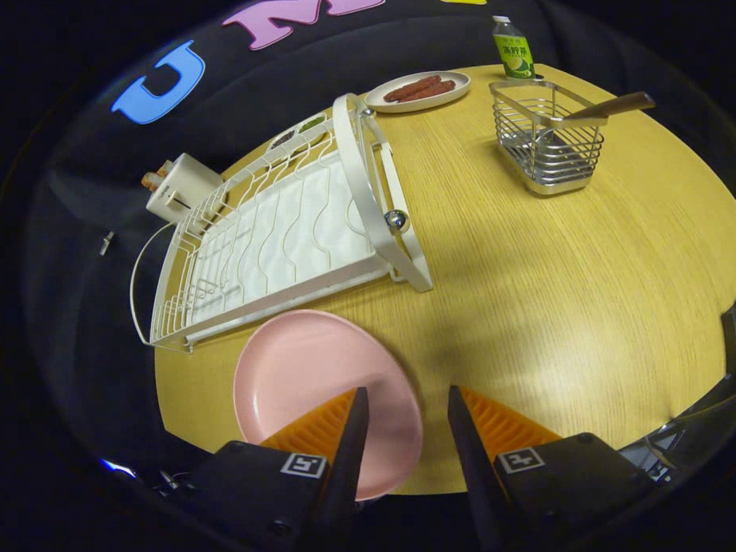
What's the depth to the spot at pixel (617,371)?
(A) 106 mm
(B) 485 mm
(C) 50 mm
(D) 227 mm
A
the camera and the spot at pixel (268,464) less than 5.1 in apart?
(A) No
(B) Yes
B
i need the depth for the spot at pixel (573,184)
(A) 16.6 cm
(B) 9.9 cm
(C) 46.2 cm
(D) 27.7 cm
A
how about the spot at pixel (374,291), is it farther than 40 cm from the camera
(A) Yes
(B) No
B
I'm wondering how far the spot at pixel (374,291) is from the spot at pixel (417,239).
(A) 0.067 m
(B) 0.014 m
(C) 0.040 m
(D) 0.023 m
A
